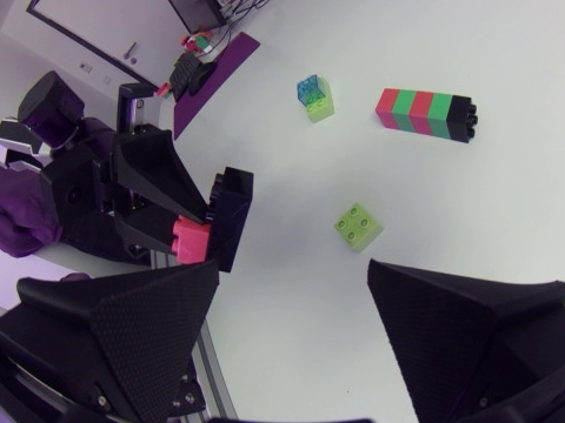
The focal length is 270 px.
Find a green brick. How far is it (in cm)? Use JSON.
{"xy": [358, 228], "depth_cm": 23.1}
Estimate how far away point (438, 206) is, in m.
0.211
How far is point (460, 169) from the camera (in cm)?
20.8
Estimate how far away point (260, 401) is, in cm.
23.4
